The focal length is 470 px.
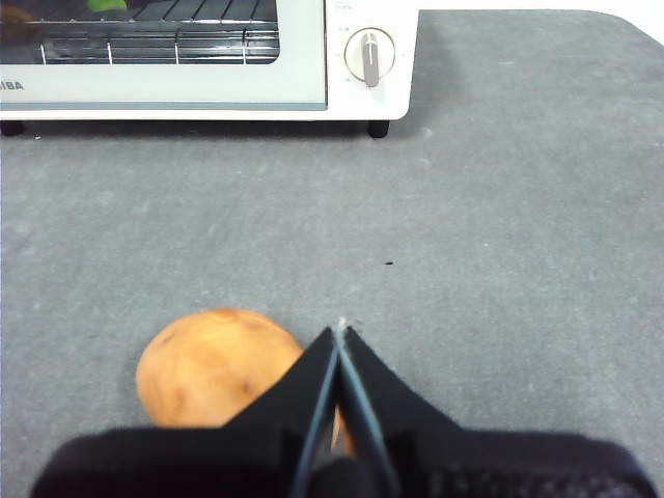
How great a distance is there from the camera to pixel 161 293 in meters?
0.276

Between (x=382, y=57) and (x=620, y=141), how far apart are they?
22.7cm

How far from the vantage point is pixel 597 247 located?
30.8 cm

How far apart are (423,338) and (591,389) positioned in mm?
84

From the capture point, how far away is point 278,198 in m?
0.346

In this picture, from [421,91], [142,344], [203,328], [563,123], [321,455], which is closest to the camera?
[321,455]

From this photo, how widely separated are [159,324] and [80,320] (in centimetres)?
4.4

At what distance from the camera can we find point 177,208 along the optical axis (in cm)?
33.5

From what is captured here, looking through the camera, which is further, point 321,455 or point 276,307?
point 276,307

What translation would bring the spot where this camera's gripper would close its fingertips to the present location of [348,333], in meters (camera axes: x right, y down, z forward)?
(0.002, -0.003, -0.009)

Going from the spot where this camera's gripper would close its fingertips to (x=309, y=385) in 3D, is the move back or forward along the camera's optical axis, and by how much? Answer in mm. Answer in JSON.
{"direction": "back", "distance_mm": 39}

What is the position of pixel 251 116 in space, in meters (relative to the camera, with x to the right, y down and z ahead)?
(-0.071, -0.105, 0.376)

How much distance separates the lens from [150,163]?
1.236 feet

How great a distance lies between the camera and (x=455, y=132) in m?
0.420

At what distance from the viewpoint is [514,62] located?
53.9 centimetres

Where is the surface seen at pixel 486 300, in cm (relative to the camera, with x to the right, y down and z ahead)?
(8.5, 3.1, 27.4)

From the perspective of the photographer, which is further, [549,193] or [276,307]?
[549,193]

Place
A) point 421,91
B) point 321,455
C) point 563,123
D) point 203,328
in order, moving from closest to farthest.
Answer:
1. point 321,455
2. point 203,328
3. point 563,123
4. point 421,91

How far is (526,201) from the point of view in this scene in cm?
34.3

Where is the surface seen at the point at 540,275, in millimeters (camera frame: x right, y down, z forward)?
(123, 17, 289)

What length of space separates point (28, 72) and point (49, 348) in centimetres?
22.6

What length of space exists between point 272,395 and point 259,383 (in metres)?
0.081

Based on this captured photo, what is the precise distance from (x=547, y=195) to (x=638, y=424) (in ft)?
0.587

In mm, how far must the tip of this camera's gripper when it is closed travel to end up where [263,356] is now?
54

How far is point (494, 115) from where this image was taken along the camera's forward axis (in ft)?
1.451

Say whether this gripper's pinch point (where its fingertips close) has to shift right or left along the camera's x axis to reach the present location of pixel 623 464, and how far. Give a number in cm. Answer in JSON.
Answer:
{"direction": "right", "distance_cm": 3.3}

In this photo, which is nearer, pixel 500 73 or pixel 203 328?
pixel 203 328
